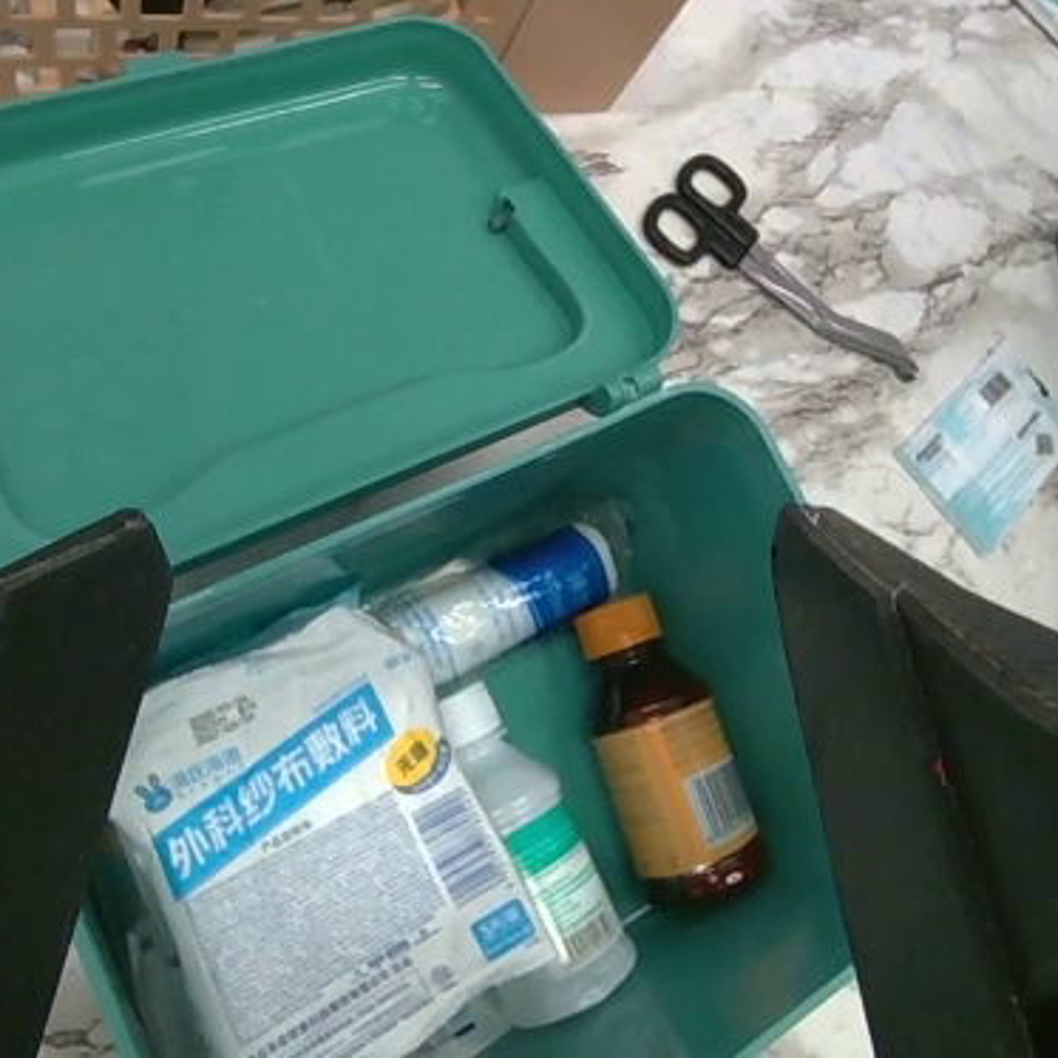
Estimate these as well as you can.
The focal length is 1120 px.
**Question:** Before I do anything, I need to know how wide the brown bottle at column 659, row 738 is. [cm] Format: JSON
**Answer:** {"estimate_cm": 4.2}

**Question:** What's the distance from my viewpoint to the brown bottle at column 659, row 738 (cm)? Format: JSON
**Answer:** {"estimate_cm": 36.4}

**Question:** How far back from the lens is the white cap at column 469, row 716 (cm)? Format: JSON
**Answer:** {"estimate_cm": 35.1}

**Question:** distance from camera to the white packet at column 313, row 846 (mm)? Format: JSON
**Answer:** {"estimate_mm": 291}

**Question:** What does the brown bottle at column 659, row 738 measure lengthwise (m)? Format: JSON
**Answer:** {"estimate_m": 0.099}

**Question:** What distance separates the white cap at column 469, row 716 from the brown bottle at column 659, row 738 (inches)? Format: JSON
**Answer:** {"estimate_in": 2.5}

